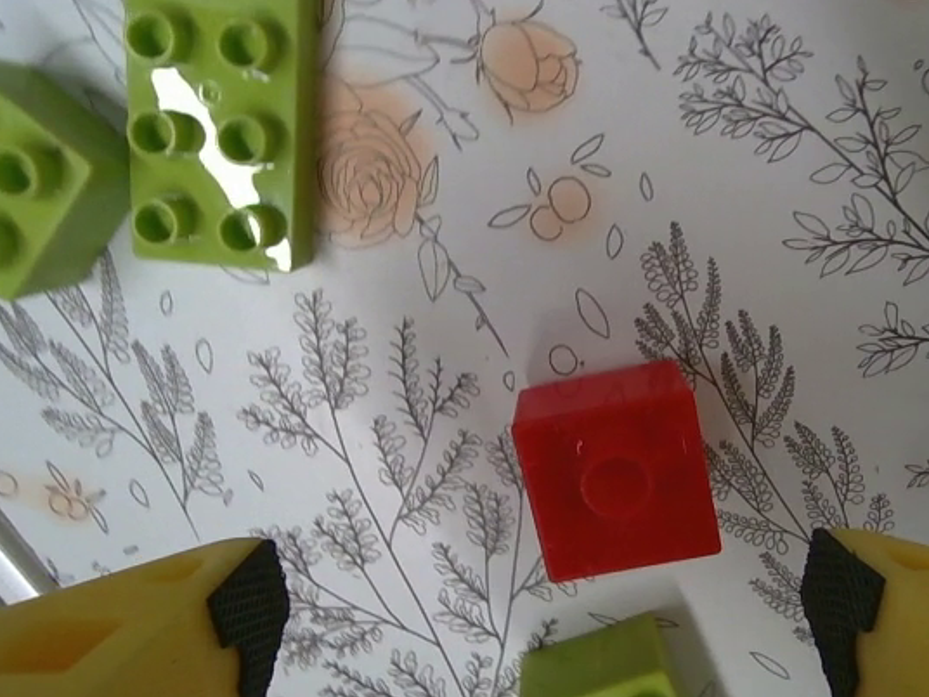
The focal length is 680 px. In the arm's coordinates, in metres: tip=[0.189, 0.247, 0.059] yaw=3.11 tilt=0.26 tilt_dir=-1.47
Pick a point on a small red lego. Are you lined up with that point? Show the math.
Small red lego: at (612, 469)
Where the gripper would land: (546, 482)
Error right in the picture ≈ 0.011 m
Error up in the picture ≈ 0.003 m
Picture right, in the arm's axes = (cos(yaw), sin(yaw)) = (cos(3.11), sin(3.11)) = (-1.000, 0.032)
Picture up, in the arm's axes = (-sin(yaw), cos(yaw)) = (-0.032, -1.000)
Move = error right × picture right + error up × picture up = 0.011 × (-1.000, 0.032) + 0.003 × (-0.032, -1.000) = (-0.011, -0.003) m
New position = tip + move = (0.189, 0.247) + (-0.011, -0.003) = (0.178, 0.244) m
Length of the move = √((-0.011)² + (-0.003)²) = 0.011 m
Lined up (within 0.02 m)? 0.011 < 0.02, so yes
